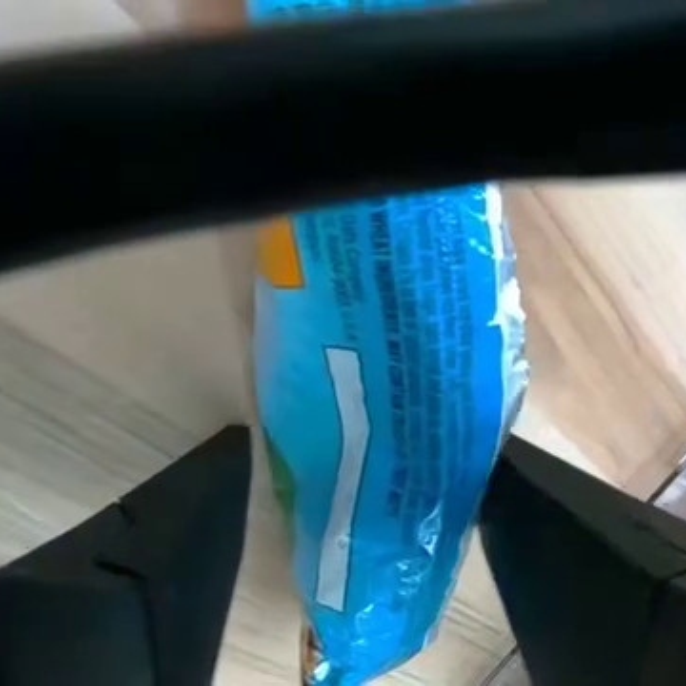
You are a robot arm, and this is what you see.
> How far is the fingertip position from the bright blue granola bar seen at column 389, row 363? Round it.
My estimate: 4 cm.
